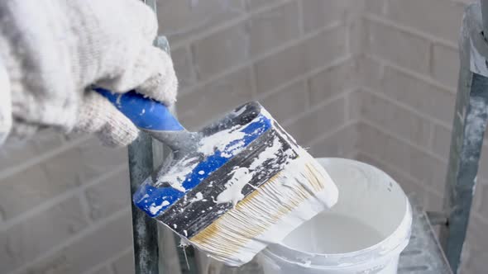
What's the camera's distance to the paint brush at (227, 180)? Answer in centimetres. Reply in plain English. Looking through the camera, the paint brush at (227, 180) is about 68.3 centimetres away.
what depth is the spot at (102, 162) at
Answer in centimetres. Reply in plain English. The spot at (102, 162) is at a depth of 102.1 centimetres.
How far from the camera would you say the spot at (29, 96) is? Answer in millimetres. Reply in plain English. The spot at (29, 96) lies at roughly 544 millimetres from the camera.
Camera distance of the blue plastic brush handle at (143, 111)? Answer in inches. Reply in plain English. Measured from the camera, the blue plastic brush handle at (143, 111) is 24.6 inches away.
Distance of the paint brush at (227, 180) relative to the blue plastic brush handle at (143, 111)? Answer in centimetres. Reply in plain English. The distance of the blue plastic brush handle at (143, 111) from the paint brush at (227, 180) is about 10.0 centimetres.
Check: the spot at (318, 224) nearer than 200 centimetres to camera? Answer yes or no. Yes
